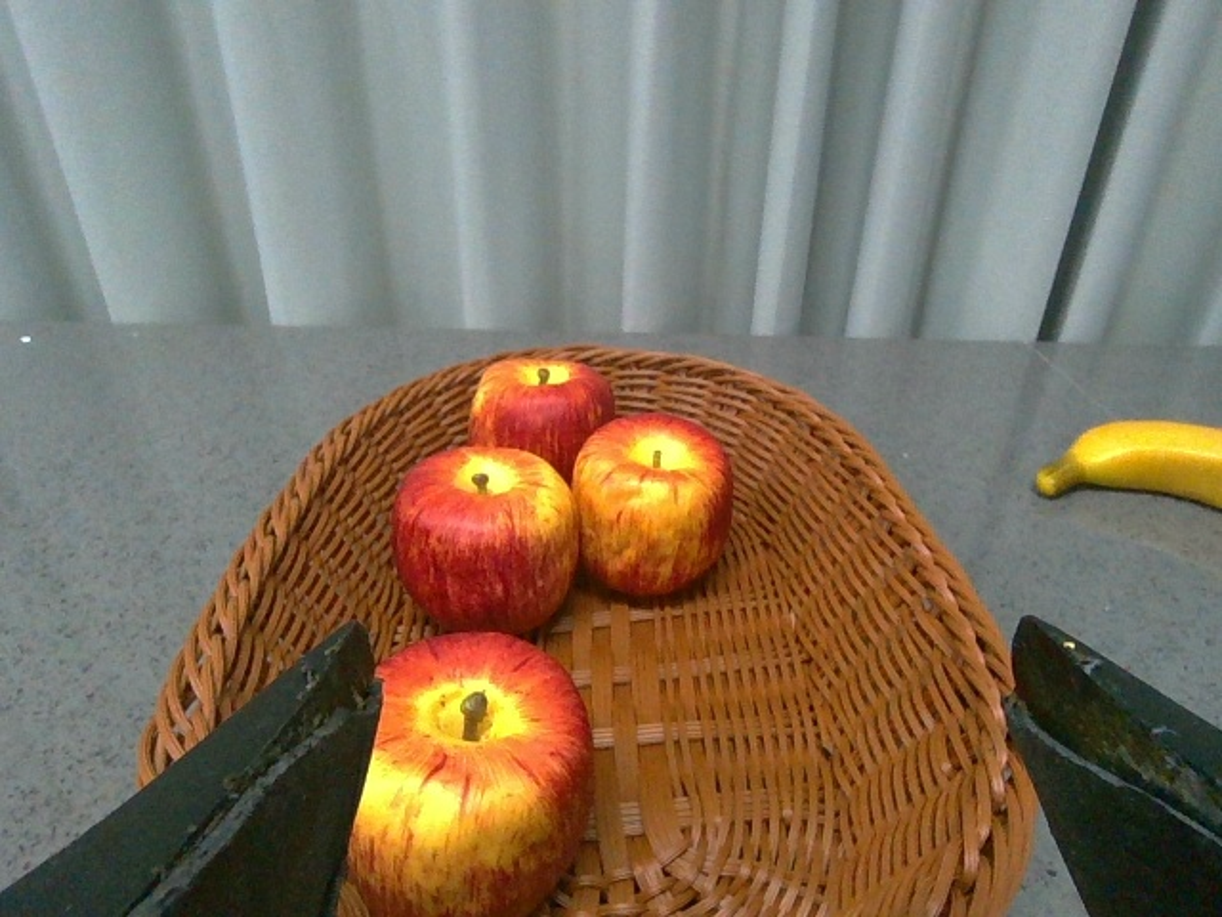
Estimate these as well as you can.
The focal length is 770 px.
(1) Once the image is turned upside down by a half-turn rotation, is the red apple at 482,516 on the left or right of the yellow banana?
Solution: right
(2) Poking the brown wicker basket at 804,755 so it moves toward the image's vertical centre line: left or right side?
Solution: right
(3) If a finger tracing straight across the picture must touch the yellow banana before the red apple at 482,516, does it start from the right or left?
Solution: right
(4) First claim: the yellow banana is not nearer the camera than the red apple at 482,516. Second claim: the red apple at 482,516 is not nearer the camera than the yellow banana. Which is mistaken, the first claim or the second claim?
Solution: the second claim
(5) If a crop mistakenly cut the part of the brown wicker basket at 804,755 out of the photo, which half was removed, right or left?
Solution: right
